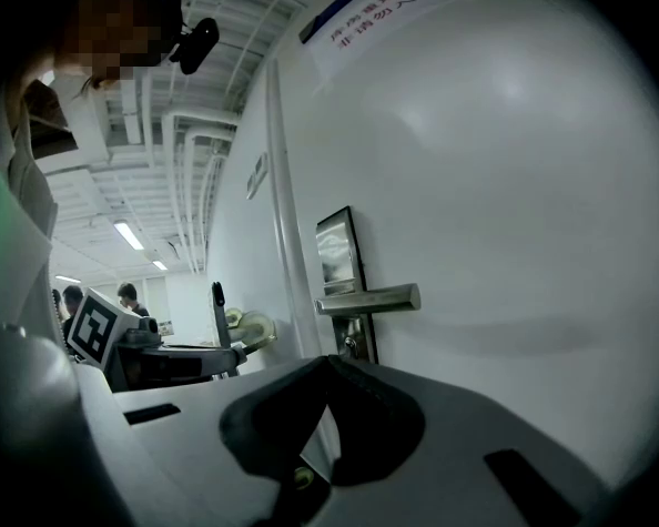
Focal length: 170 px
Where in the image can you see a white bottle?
I can't tell, because I don't see any white bottle.

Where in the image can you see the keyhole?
(350, 344)

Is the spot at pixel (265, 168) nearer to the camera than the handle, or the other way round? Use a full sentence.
Of the handle and the spot at pixel (265, 168), nearest the camera position is the handle.

